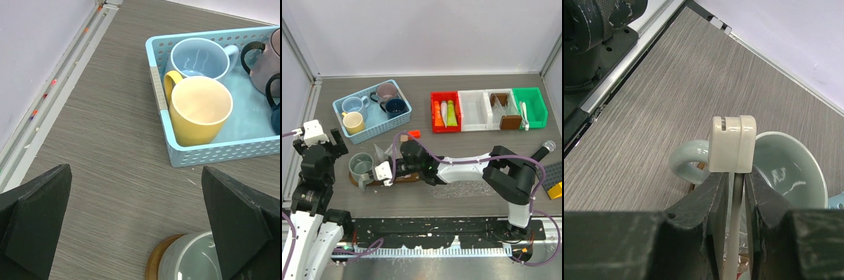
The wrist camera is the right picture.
Q1. What's the camera depth reading for point x=573, y=119?
A1. 0.268 metres

Q2. is the camera less than 0.2 metres away from the grey-green mug at x=785, y=166
Reply YES or NO.
A2. NO

Q3. If you stretched a string from point x=729, y=118 straight to the grey-green mug at x=785, y=166, how long would it be?
A3. 0.138 metres

Q4. Camera distance of point x=758, y=78?
A4. 0.415 metres

Q5. Say the depth of point x=640, y=236.
A5. 0.034 metres

